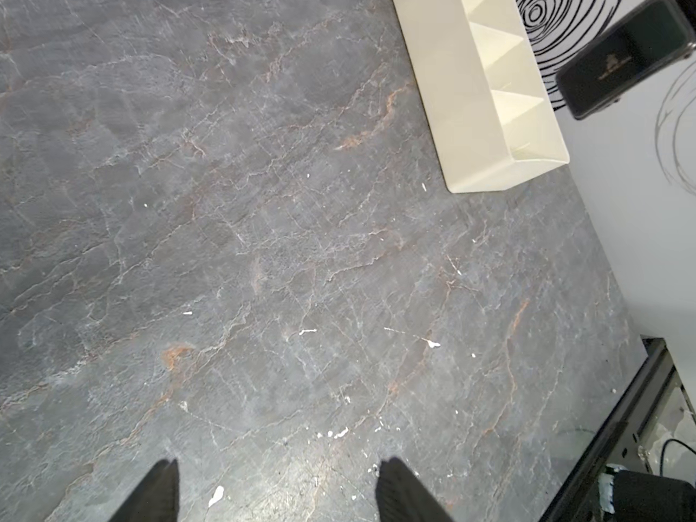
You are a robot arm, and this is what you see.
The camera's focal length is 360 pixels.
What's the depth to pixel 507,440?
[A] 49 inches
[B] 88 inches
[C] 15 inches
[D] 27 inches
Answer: C
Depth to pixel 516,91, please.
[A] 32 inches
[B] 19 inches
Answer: B
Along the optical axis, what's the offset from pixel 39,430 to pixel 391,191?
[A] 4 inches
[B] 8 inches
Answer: B
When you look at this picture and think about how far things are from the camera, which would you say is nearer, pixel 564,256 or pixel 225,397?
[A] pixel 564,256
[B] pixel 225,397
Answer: B
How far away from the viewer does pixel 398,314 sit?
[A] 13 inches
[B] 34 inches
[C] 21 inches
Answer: A
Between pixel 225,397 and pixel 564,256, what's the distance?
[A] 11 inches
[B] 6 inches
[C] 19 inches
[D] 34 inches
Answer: C
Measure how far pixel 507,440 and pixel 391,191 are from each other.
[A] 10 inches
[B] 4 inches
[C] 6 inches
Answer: A
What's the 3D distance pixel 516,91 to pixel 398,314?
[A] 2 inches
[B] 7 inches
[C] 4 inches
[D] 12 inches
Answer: D
